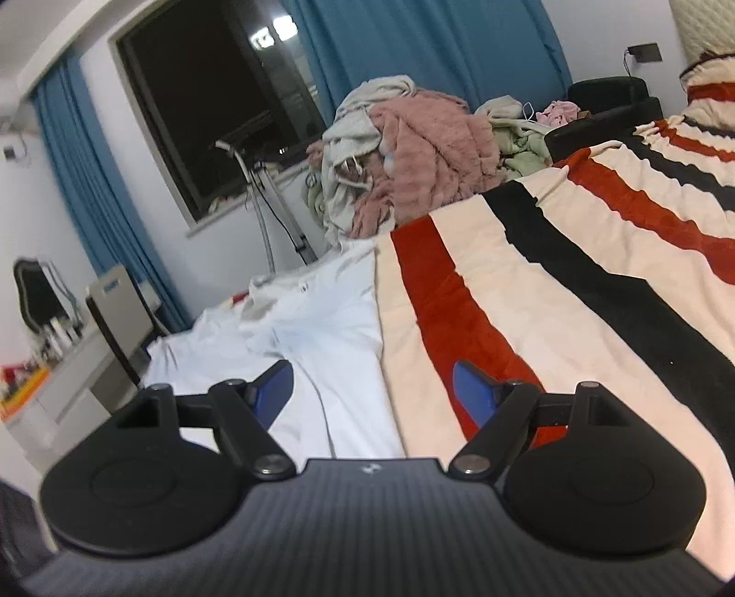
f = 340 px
### what is distance of pixel <352, 445> to the camera
A) 0.4 metres B) 0.2 metres C) 0.3 metres
C

### How far does the camera sit from pixel <264, 222>?
A) 1.6 metres B) 1.1 metres
A

### For this image, determine the depth of pixel <178, 221>.
A) 1.7 metres B) 3.3 metres
A

